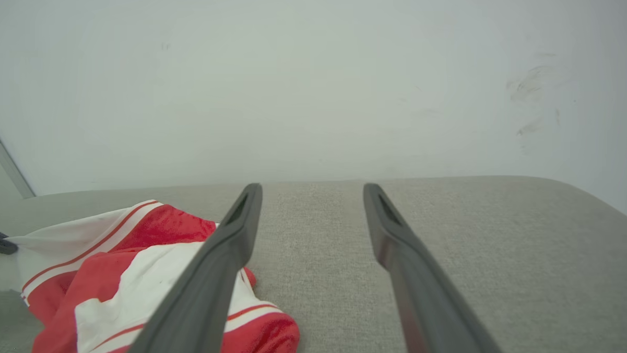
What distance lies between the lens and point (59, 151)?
2.248 ft

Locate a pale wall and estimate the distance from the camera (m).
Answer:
[310,85], 0.535 m

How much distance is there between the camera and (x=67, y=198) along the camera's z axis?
479 millimetres

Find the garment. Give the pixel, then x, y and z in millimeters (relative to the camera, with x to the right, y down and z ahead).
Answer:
(149, 232), at (-184, 62, 277)

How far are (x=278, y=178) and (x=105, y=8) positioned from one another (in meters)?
0.527

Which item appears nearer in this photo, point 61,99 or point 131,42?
point 131,42

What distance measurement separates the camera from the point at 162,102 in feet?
1.925

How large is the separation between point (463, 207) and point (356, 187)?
148 millimetres

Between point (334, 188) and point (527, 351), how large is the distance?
0.285m

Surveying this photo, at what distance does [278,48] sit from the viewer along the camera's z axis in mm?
511

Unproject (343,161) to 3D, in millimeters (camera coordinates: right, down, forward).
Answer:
(70, -37, 601)

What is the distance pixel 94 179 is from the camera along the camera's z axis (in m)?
0.713

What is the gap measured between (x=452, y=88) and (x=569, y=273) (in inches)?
15.44

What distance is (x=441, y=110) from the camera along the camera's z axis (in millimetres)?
529

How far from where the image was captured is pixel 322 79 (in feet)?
1.728

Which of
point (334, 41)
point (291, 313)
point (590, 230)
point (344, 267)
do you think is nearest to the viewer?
point (291, 313)

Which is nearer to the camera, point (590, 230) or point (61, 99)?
point (590, 230)

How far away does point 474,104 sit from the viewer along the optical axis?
1.695 ft

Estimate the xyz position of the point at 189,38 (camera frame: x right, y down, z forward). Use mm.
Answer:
(-260, -291, 520)
